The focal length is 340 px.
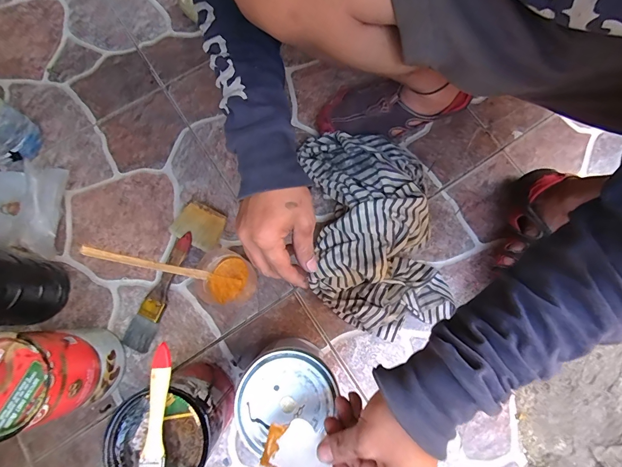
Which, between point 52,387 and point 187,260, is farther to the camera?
point 187,260

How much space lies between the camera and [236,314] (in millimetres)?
481

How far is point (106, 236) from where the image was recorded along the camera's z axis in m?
0.504

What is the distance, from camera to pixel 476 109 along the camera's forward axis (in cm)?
56.1

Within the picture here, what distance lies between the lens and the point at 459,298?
495mm

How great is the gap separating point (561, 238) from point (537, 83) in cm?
18.0

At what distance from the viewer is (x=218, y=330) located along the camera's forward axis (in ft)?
1.552

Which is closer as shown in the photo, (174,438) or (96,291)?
(174,438)

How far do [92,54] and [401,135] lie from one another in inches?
21.69

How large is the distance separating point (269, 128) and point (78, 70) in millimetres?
491

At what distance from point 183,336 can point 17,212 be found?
29.3 centimetres

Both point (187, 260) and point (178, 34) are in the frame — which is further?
point (178, 34)

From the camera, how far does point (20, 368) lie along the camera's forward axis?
338 millimetres

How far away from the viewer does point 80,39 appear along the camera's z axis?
598 mm

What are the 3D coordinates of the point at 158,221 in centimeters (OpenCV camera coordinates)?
(-23.0, -1.8, 51.0)

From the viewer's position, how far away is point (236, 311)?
1.582ft

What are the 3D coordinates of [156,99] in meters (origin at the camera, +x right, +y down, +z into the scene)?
(-0.258, -0.224, 0.563)

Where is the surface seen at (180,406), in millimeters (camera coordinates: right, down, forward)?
(-128, 170, 332)

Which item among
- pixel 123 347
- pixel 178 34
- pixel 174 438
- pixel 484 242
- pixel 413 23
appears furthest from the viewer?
pixel 178 34

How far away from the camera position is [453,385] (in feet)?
0.759

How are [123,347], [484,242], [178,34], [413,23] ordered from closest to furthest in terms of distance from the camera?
[413,23]
[123,347]
[484,242]
[178,34]

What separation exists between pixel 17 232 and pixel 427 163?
610 mm

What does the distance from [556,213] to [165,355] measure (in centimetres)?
49.1
